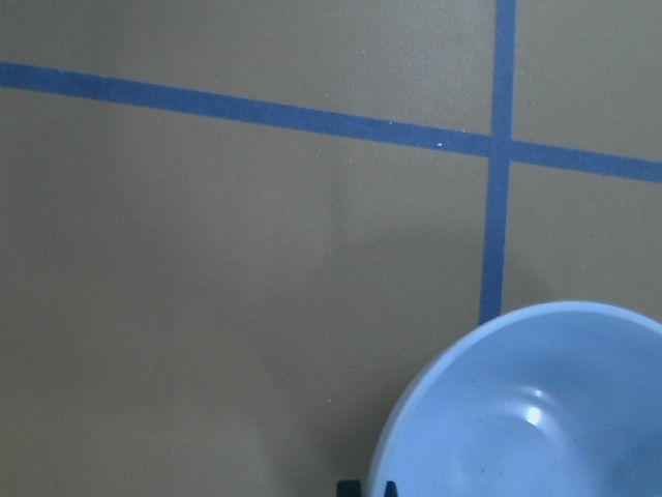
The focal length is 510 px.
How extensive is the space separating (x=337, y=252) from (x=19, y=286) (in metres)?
0.125

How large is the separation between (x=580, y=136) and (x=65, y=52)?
0.749 feet

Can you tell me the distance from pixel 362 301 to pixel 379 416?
0.160 feet

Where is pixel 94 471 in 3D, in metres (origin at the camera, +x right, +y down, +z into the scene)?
(-0.107, 0.086, 0.193)

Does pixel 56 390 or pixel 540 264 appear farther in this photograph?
pixel 540 264

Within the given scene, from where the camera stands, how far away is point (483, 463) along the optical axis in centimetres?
20.0

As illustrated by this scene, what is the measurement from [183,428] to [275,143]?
122 mm

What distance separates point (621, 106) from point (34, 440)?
29.1 centimetres

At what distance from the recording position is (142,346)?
7.88 inches

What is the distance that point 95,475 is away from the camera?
0.193 m

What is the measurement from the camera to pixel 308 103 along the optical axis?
0.220 meters

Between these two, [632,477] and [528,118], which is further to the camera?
[528,118]

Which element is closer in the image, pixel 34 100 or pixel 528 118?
pixel 34 100

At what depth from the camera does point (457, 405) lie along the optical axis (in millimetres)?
197

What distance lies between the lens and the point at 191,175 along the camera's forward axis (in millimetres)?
209

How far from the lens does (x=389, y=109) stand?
0.739ft

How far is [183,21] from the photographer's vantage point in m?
0.214

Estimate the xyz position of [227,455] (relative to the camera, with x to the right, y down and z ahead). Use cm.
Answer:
(-5.8, 8.3, 20.1)

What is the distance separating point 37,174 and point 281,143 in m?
0.097

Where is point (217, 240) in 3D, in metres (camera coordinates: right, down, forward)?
(-0.064, -0.003, 0.209)

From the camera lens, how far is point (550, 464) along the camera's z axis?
20.4 centimetres
